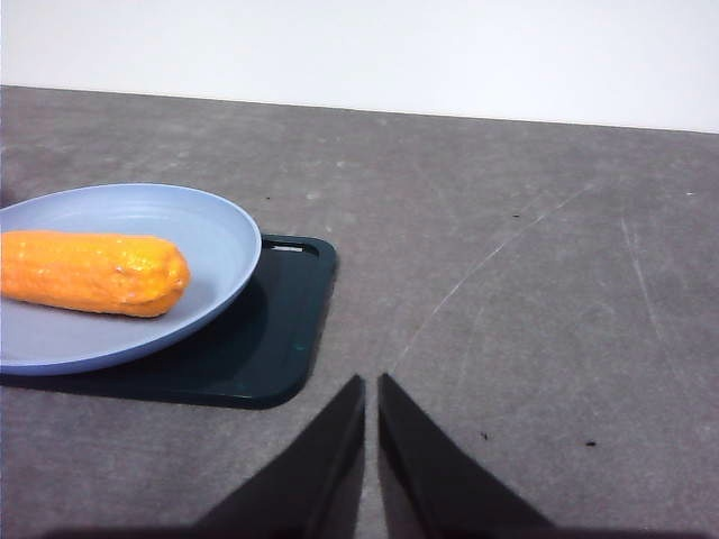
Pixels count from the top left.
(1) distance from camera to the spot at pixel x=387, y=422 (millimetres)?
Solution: Looks like 94 millimetres.
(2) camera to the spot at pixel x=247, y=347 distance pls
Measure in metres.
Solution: Around 0.296 metres.
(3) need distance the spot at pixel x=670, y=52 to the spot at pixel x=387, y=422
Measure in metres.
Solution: 0.708 metres or so.
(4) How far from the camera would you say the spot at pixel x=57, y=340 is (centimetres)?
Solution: Somewhere near 28.6 centimetres.
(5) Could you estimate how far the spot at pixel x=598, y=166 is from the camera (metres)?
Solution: It's 0.564 metres away.
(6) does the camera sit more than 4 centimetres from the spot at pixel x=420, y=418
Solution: Yes
